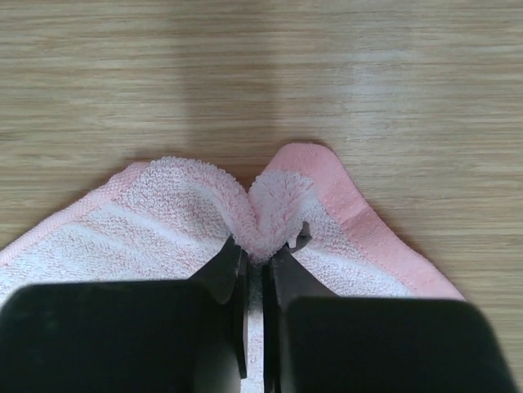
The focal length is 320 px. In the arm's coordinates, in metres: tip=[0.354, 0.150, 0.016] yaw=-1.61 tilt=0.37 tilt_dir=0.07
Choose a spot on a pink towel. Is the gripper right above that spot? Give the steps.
Pink towel: at (164, 214)
Going straight down, the gripper lands at: (256, 234)
Gap right in the picture ≈ -0.040 m
Gap up in the picture ≈ 0.012 m
Picture right, in the arm's axes = (cos(yaw), sin(yaw)) = (cos(-1.61), sin(-1.61)) = (-0.039, -0.999)
Picture up, in the arm's axes = (-sin(yaw), cos(yaw)) = (0.999, -0.039)
Move = gap right × picture right + gap up × picture up = -0.040 × (-0.039, -0.999) + 0.012 × (0.999, -0.039) = (0.014, 0.039) m
Goal = tip + move = (0.354, 0.150) + (0.014, 0.039) = (0.368, 0.189) m
Length of the move = √(0.014² + 0.039²) = 0.041 m
Lined up (within 0.02 m)? 0.041 ≥ 0.02, so no
